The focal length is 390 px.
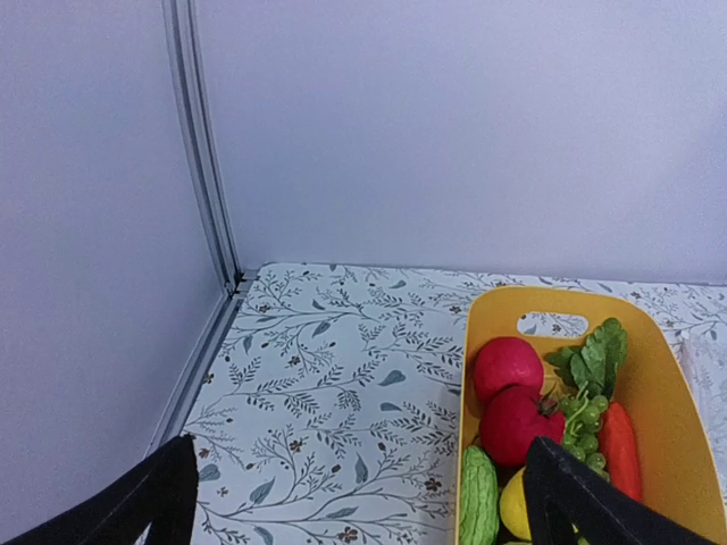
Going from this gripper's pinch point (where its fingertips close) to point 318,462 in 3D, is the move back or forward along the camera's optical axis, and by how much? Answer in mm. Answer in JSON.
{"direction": "forward", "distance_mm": 247}

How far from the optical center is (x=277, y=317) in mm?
509

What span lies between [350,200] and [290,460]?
1.136 feet

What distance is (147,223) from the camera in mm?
397

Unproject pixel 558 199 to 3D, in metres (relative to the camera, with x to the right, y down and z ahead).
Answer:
(0.284, -0.098, 0.501)

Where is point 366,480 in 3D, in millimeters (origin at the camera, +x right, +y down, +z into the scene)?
(6, 199, 324)

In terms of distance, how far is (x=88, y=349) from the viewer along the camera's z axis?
29.6cm

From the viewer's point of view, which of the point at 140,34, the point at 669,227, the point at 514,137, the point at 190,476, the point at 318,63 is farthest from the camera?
the point at 669,227

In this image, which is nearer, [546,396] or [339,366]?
[546,396]

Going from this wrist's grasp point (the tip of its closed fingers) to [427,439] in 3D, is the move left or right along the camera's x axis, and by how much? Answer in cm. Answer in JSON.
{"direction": "right", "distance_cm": 6.7}

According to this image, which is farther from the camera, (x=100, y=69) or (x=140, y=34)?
(x=140, y=34)

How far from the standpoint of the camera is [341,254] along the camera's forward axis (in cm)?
59.2

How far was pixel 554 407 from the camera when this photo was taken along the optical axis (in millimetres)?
300

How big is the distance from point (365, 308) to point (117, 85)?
0.407m

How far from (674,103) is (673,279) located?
32.8 centimetres

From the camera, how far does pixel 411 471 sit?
330 mm

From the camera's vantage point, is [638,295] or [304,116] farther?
[638,295]

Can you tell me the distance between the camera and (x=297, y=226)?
0.569 m

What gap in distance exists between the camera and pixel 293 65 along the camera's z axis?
0.432m

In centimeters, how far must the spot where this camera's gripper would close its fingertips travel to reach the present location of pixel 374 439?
29.2

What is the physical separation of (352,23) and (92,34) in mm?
288

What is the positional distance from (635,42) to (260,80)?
0.495m

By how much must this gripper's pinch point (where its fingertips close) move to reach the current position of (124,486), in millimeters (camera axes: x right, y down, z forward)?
(-51, -5, -30)

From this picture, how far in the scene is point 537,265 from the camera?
566 millimetres

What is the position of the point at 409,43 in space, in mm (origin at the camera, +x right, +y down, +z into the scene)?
(59, -266, 406)

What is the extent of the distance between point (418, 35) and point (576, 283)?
42.9 cm

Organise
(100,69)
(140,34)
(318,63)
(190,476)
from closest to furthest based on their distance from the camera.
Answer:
(190,476) < (100,69) < (140,34) < (318,63)
